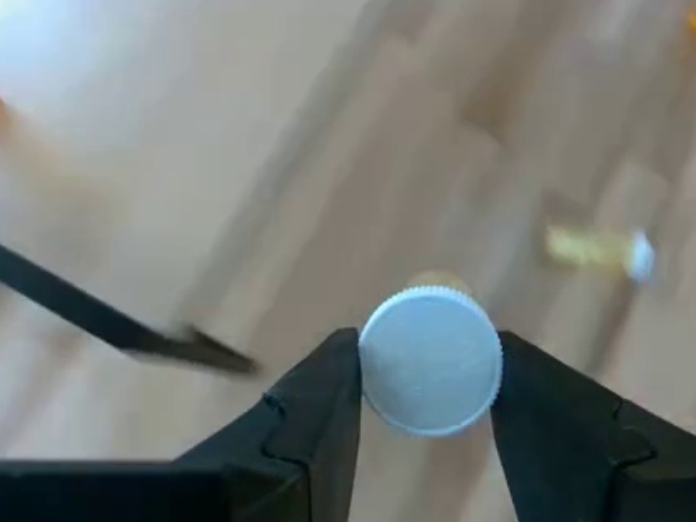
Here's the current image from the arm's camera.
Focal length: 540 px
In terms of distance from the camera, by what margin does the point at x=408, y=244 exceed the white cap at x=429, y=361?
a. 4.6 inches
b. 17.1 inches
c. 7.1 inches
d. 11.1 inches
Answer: d
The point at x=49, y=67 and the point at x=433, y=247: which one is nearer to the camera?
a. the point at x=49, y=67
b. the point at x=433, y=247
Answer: b
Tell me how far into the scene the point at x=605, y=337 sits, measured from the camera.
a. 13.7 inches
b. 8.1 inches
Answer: a
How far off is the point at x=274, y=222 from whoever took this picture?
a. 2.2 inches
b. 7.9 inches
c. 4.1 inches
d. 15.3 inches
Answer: d
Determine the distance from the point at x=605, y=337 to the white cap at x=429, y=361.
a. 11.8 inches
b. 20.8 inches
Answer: a
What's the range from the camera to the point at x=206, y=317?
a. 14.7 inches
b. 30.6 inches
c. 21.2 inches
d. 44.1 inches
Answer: a
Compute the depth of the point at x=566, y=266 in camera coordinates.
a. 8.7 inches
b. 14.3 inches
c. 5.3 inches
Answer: b
